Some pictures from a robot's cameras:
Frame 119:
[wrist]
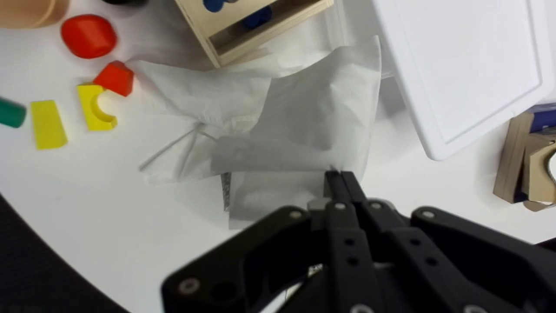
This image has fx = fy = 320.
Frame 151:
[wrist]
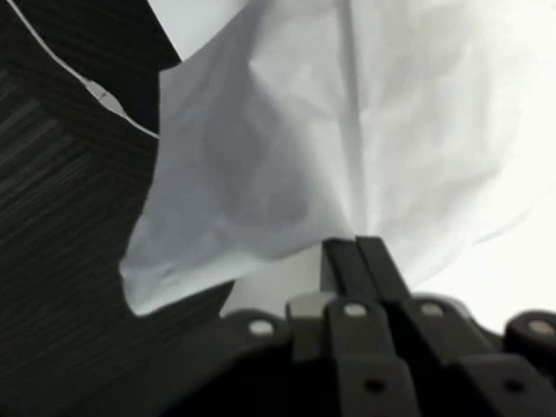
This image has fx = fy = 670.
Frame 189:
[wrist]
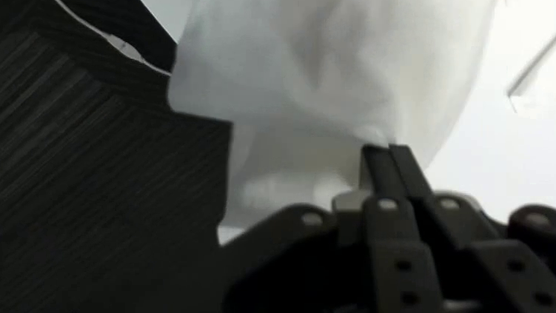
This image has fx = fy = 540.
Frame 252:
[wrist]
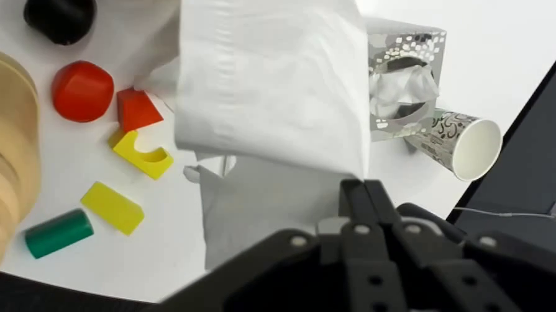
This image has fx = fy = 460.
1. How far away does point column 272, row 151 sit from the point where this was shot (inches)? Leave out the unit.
6.5
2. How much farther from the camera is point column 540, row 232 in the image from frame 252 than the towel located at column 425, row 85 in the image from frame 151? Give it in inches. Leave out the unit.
56.9
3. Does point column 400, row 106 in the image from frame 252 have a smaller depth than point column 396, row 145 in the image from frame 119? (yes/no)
yes
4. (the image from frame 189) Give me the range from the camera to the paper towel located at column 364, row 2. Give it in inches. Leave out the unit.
6.6
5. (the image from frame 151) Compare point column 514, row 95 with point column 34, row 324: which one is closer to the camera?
point column 514, row 95
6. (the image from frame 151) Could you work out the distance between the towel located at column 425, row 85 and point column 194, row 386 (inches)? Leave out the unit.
4.1
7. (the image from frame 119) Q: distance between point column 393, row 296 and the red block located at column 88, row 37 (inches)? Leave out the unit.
16.5
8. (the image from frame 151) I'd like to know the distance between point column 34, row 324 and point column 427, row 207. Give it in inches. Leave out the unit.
63.1
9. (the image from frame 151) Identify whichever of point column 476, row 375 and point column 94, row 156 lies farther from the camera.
point column 94, row 156
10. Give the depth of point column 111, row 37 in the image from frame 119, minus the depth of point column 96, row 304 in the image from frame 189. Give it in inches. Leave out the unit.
-55.9
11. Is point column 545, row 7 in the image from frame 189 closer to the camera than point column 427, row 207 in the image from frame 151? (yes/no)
no
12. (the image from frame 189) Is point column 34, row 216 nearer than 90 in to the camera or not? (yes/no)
yes
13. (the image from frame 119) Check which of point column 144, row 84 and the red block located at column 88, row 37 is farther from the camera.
point column 144, row 84
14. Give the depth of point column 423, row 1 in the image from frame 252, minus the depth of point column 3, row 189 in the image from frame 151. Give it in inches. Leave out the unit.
-30.5
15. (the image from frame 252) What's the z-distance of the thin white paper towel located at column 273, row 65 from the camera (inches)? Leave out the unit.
6.7
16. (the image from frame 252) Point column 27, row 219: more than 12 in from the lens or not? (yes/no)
yes
